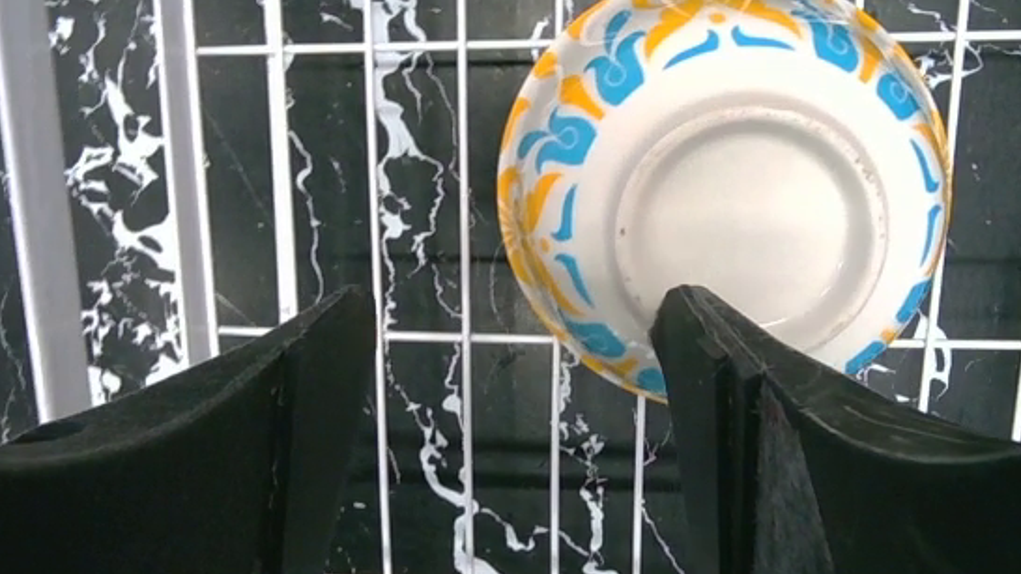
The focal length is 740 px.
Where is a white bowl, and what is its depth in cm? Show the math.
Pixel: (726, 133)
Endpoints: (500, 207), (944, 146)
Span in the image = √((944 − 500)² + (207 − 146)²) = 448 px
Actual span ≈ 9.8 cm
Distance from the camera = focal length × actual span / span in the image = 740 × 9.8 / 448 = 16.2 cm
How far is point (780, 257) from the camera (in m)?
0.15
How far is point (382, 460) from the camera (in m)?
0.24
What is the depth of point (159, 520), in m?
0.07
